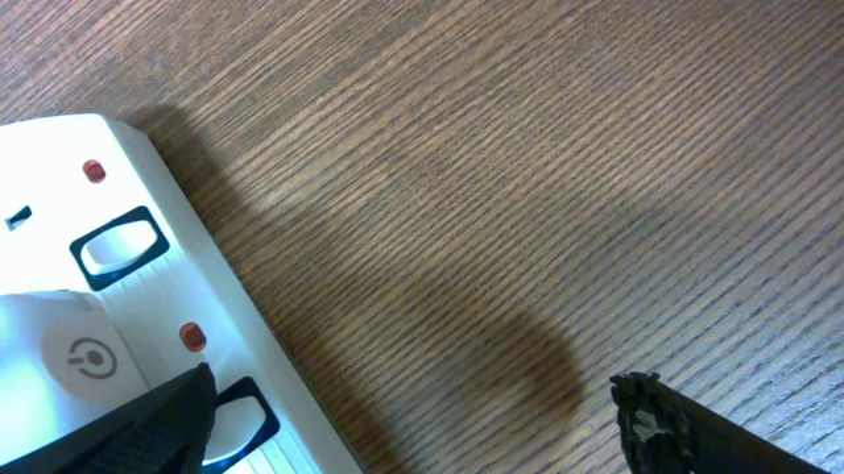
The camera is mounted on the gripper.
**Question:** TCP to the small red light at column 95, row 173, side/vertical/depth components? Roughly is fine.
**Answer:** left 9 cm / up 4 cm / forward 4 cm

